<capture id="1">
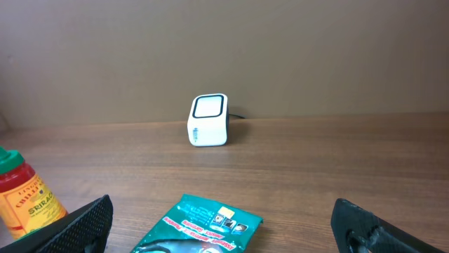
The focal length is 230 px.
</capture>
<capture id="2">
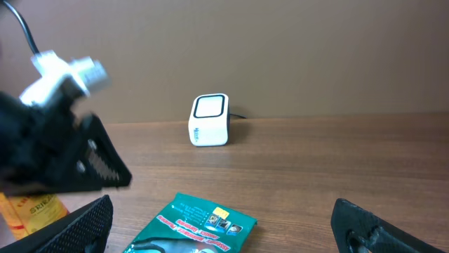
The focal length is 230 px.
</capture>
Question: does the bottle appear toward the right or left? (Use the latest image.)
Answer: left

